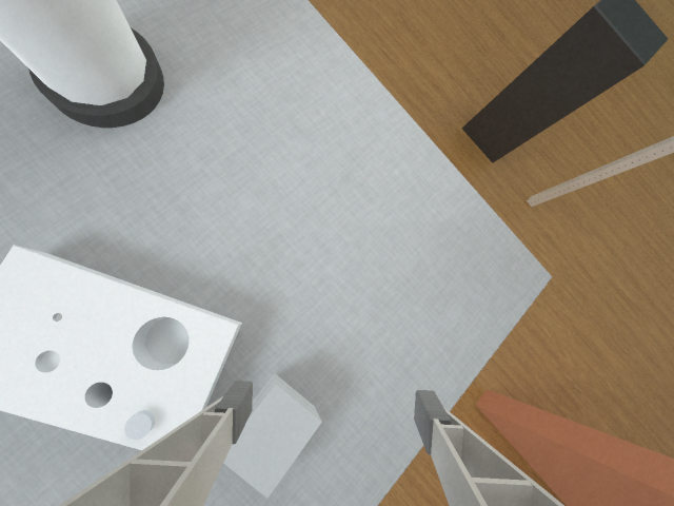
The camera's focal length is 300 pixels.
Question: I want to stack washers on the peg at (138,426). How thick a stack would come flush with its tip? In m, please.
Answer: 0.006m.

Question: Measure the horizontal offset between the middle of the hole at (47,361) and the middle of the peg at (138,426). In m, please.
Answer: 0.070m.

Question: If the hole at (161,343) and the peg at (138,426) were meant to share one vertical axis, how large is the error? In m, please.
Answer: 0.050m.

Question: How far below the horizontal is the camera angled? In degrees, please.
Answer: 74 degrees.

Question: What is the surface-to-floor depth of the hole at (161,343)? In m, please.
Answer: 0.024m.

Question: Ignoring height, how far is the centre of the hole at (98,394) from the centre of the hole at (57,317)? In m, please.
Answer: 0.057m.

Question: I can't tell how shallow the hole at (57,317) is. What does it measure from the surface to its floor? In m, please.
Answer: 0.004m.

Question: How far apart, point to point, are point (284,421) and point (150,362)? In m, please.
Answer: 0.104m.

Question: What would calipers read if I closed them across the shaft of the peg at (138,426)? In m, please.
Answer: 0.015m.

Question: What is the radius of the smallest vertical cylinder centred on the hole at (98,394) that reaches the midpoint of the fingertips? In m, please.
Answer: 0.133m.

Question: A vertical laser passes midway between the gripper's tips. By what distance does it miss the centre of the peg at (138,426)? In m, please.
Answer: 0.111m.

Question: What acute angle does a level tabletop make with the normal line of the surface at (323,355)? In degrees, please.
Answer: 90 degrees.

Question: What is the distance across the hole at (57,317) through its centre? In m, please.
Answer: 0.005m.

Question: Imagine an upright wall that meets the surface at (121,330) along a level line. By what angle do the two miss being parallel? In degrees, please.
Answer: 90 degrees.

